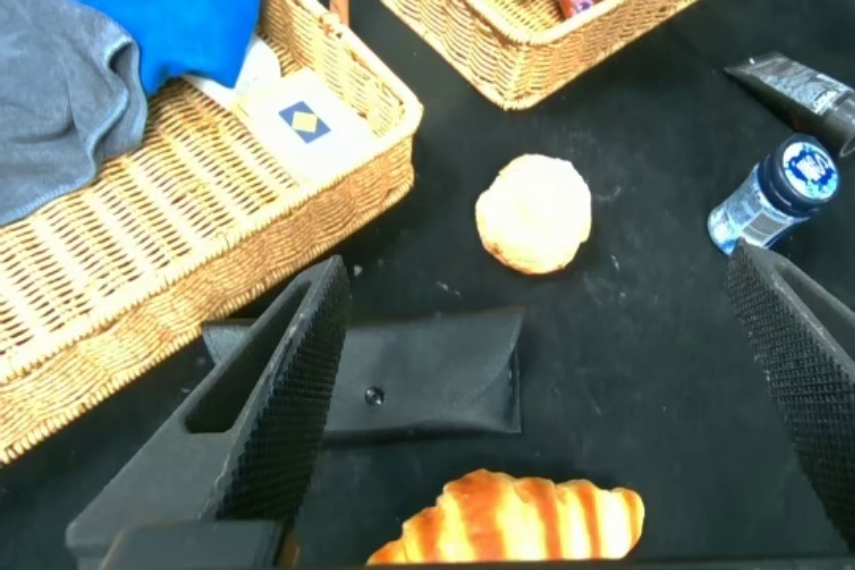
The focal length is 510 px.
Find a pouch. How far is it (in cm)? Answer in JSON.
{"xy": [428, 368], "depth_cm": 27.4}
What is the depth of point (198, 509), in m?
0.062
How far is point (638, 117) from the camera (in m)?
0.437
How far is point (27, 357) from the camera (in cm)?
21.1
